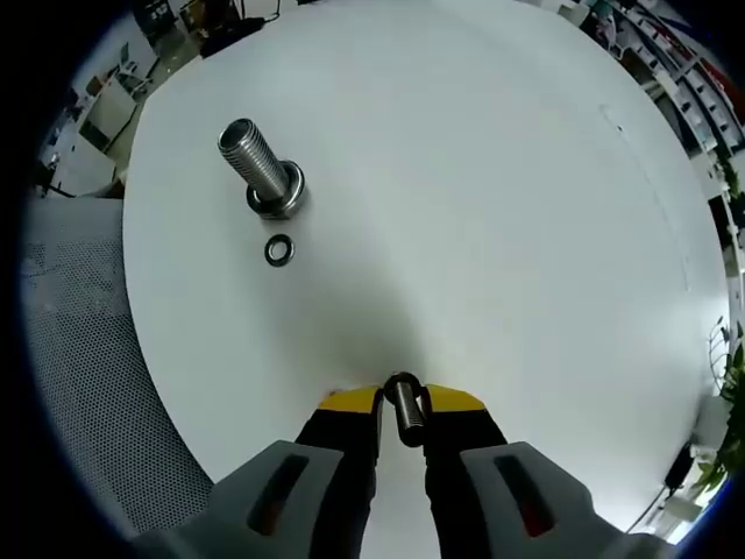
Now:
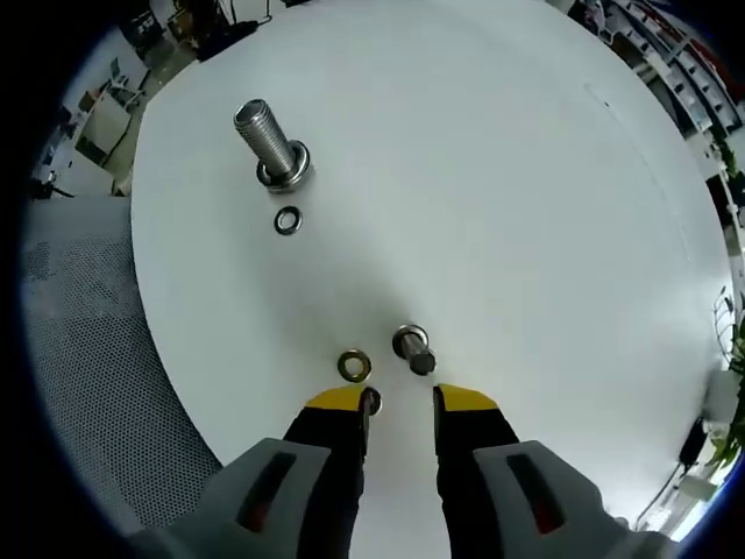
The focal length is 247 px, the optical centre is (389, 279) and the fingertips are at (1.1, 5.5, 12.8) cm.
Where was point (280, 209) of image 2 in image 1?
[271, 237]
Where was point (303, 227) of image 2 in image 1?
[295, 257]
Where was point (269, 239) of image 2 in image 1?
[260, 268]
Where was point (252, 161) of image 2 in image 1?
[242, 183]
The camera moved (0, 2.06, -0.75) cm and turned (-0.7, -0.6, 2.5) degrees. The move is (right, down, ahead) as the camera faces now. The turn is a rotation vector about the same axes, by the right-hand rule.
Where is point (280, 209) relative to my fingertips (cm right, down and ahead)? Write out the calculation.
Match in image 1: (271, 237)
Lens distortion: too large to triangulate
Depth ≈ 14.7 cm
Right of the camera ≈ -7.2 cm
Down from the camera ≈ -4.7 cm
Offset = (right, down, depth) - fingertips = (-7.2, -4.7, 14.7) - (1.1, 5.5, 12.8) = (-8.3, -10.2, 1.9) cm
Between the fingers? no
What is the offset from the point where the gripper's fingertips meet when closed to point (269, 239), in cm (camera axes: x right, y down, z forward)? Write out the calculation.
Match in image 1: (260, 268)
Lens distortion: too large to triangulate
Depth ≈ 14.4 cm
Right of the camera ≈ -7.7 cm
Down from the camera ≈ -2.6 cm
Offset = (right, down, depth) - fingertips = (-7.7, -2.6, 14.4) - (1.1, 5.5, 12.8) = (-8.8, -8.1, 1.6) cm
Between the fingers? no
